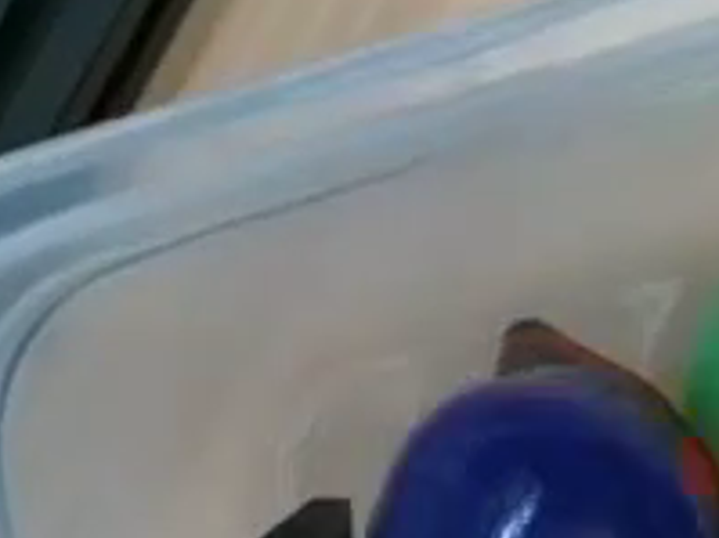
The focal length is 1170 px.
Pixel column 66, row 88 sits 15.9 cm from the camera.
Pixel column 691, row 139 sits 16.2 cm from the camera.
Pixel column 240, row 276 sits 16.7 cm from the camera.
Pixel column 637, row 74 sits 16.3 cm from the camera.
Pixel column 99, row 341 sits 16.9 cm from the camera.
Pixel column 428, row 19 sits 16.7 cm from the camera.
